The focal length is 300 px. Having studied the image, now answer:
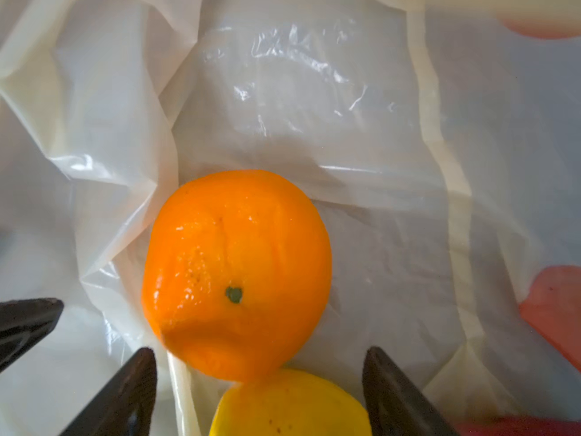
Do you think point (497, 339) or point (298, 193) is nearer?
point (298, 193)

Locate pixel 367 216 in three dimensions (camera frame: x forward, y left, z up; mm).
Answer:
(146, -35, 1)

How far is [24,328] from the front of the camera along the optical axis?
101 mm

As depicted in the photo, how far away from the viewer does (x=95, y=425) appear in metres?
0.064

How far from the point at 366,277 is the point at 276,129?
0.079m

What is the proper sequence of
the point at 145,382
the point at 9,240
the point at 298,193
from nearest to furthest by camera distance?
the point at 145,382 → the point at 298,193 → the point at 9,240

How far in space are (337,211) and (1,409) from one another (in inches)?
8.17

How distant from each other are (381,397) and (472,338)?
8.6cm

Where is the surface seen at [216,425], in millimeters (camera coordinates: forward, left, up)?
(118, 29, -74)

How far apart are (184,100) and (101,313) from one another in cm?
11.0

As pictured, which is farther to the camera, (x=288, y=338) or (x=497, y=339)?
(x=497, y=339)

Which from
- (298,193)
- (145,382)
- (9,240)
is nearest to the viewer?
(145,382)

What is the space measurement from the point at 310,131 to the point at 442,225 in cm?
7.3

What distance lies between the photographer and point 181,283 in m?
0.099

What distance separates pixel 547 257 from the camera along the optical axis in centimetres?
14.6

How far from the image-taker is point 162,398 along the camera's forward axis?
14.6 centimetres

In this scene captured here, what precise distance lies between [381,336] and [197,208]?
0.108 meters

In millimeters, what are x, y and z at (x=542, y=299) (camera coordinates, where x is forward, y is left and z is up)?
(144, -108, -32)

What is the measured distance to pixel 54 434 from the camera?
0.158 metres

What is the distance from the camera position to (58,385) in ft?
0.507

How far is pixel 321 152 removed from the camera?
0.464ft

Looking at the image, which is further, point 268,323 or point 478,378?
point 478,378

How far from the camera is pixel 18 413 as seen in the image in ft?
0.512
